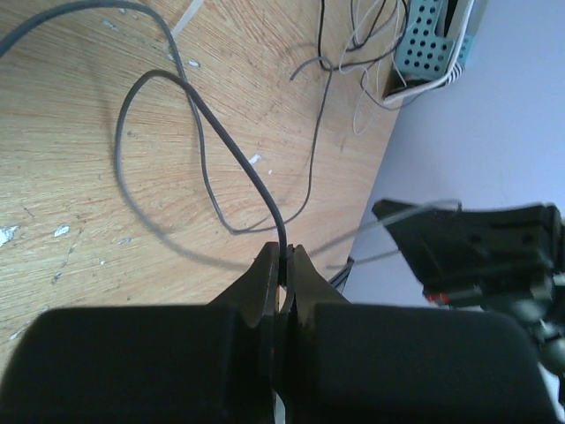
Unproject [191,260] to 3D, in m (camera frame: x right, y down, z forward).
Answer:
(-0.069, 0.035, 0.258)

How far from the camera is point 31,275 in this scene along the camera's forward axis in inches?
6.02

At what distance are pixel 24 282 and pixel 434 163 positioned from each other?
783 mm

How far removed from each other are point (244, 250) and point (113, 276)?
0.484ft

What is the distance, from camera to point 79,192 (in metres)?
0.16

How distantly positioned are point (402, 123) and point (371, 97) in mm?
327

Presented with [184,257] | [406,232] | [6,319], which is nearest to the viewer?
[6,319]

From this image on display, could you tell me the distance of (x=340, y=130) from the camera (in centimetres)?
44.6

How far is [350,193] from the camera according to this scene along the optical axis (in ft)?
1.99

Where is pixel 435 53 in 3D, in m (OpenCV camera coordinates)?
(0.225, -0.235, 0.505)

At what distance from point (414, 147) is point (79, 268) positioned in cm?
75.4

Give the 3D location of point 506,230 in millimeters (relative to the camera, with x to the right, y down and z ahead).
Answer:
(169, 13, 258)

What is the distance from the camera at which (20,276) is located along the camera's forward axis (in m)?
0.15

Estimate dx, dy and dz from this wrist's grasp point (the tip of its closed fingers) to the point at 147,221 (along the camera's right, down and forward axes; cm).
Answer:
(-7.4, -1.3, 5.5)

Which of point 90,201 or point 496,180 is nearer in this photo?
point 90,201

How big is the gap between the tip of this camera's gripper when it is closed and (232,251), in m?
0.17

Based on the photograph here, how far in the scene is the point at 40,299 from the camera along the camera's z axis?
6.34 inches

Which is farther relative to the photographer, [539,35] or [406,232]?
[539,35]

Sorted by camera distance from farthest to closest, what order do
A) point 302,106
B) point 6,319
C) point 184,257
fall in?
point 302,106 → point 184,257 → point 6,319

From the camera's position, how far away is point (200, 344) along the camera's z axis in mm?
32

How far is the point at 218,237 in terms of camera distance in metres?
0.28

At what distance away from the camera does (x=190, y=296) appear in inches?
10.84

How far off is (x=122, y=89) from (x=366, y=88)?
1.273 ft

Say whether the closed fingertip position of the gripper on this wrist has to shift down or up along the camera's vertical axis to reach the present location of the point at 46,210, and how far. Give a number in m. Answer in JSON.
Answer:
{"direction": "up", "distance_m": 0.019}

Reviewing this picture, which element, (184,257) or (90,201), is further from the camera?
(184,257)

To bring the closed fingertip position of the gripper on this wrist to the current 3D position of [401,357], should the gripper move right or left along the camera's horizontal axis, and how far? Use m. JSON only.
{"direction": "right", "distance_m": 0.017}

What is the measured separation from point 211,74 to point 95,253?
12.1cm
